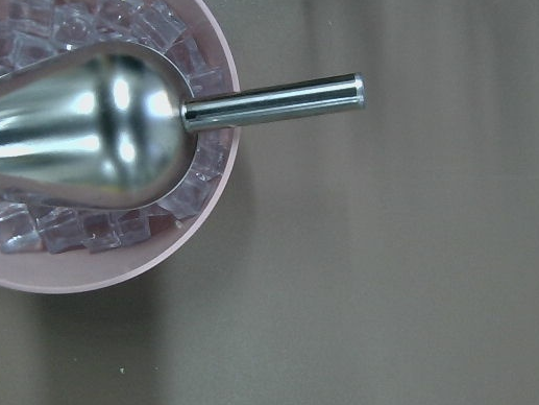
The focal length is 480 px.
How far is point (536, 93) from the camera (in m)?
0.380
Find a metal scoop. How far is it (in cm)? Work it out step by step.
Position in the image: (91, 126)
Edge pixels: (157, 53), (157, 198)
Size in the image = 198 - 53 = 145 px
True size: about 7.8 cm
Depth = focal length * true size / size in the image = 480 * 7.8 / 145 = 25.8 cm
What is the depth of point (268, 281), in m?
0.369
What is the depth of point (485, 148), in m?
0.378
